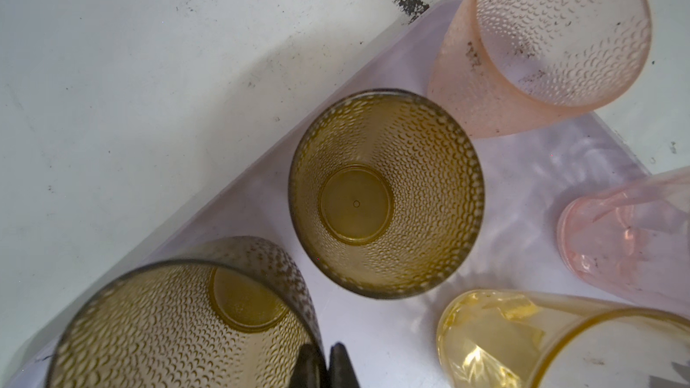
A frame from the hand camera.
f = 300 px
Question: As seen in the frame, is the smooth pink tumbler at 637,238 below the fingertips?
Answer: no

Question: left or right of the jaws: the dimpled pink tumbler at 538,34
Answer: right

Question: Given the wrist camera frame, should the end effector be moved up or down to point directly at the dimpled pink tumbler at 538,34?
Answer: up

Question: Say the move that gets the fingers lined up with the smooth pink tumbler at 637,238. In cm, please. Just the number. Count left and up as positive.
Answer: -14.6, 0.8

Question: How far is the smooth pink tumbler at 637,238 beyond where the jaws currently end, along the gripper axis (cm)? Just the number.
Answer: 4.8

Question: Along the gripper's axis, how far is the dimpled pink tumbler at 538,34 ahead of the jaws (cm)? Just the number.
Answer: 11.5

